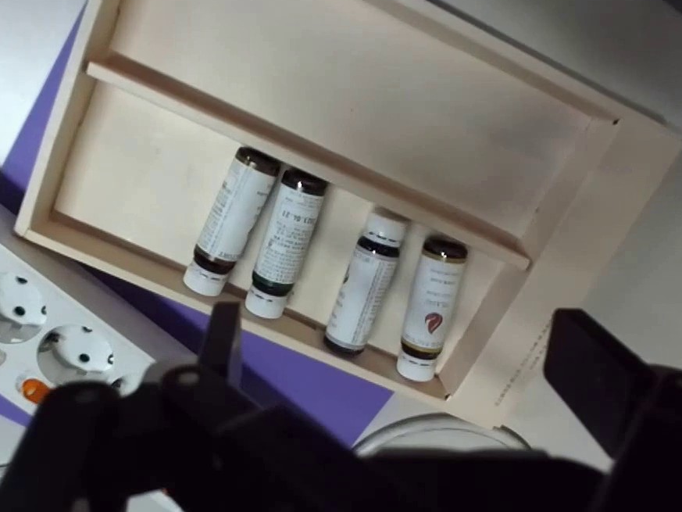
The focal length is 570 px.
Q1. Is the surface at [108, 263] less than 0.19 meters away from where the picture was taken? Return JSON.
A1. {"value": false}

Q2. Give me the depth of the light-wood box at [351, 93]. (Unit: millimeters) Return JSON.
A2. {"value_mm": 297}

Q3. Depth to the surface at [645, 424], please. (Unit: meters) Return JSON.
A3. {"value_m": 0.100}

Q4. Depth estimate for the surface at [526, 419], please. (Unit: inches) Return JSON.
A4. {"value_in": 15.0}

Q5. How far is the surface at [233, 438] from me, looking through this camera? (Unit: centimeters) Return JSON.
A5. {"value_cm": 9.0}

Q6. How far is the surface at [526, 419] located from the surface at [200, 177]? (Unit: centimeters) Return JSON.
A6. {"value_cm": 25.5}

